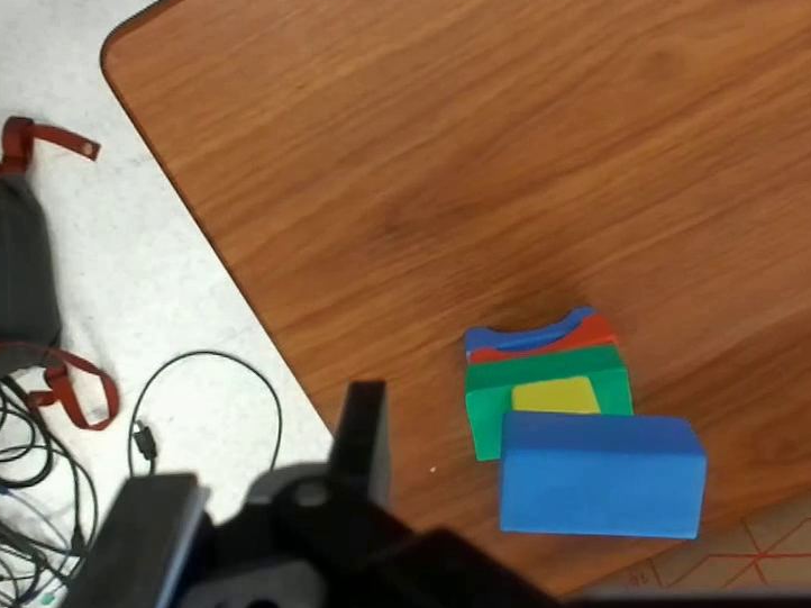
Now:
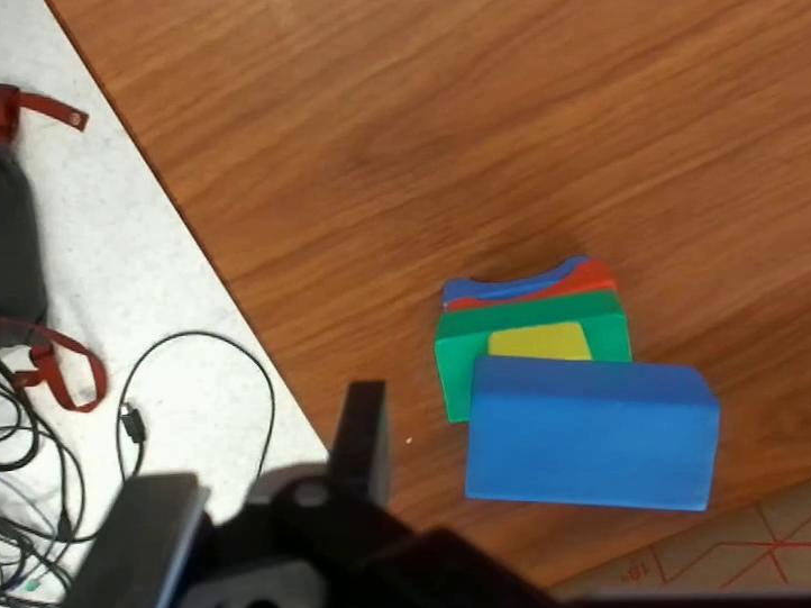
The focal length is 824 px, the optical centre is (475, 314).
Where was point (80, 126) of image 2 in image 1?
[92, 156]
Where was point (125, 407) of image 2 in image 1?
[136, 425]
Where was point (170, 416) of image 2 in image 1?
[180, 432]
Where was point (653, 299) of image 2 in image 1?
[648, 343]
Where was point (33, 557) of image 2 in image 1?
[47, 572]
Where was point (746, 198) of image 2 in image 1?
[728, 255]
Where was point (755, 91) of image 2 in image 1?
[734, 164]
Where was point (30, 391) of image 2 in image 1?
[45, 411]
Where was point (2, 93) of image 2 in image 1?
[18, 126]
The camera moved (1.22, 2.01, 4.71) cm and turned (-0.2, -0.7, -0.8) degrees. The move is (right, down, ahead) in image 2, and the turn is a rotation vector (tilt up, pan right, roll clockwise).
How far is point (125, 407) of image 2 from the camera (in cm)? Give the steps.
Match in image 1: (136, 425)
Lens distortion: small
With the camera's turn undone = (136, 425) rotated by (0.2, 0.7, 0.8) degrees = (146, 417)
Disparity in x = 146 - 125 = 21 px
Pixels from centre = 146 - 475 = -329 px
Depth = (focal length * move right - pixels from centre * move ahead) / disparity = (824 * 1.22 - (-329) * 4.71) / 21 = (1005.28 - (-1549.59)) / 21 = 2554.87 / 21 = 121.7 cm
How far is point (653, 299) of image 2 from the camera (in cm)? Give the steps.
Match in image 1: (648, 343)
Lens distortion: small
With the camera's turn undone = (648, 343) rotated by (0.2, 0.7, 0.8) degrees = (658, 343)
Disparity in y = 343 - 299 = 44 px
Pixels from centre = 343 - 314 = 29 px
Depth = (focal length * move down - pixels from centre * move ahead) / disparity = (824 * 2.01 - 29 * 4.71) / 44 = (1656.24 - 136.59) / 44 = 1519.65 / 44 = 34.5 cm
